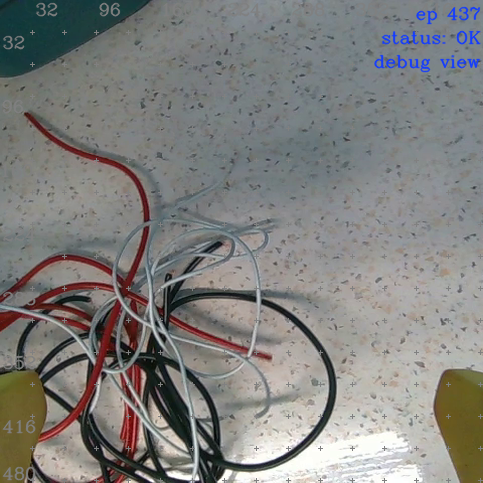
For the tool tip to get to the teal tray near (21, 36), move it 10.8 cm to the left, 8.0 cm up and 15.2 cm forward.
